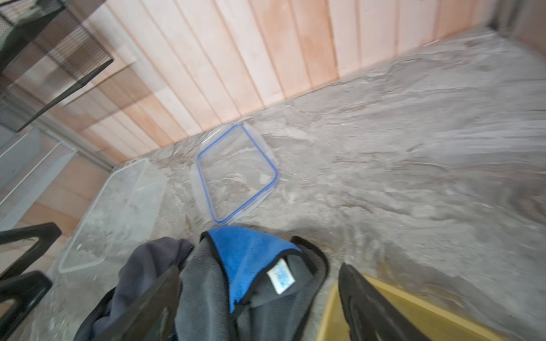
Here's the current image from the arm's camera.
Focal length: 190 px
<question>The gripper should back off from the wiping cloth near column 234, row 306; which way should it move sideways?
1) left
2) right</question>
<answer>2</answer>
<question>Vertically in the frame, which direction is the wiping cloth near column 234, row 306 from the blue-rimmed lid: down or up?
1) up
2) down</question>
<answer>2</answer>
<question>When the dark grey rag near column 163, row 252 is moved to the blue-rimmed lid, is the motion up or down in the image?
1) down
2) up</question>
<answer>2</answer>
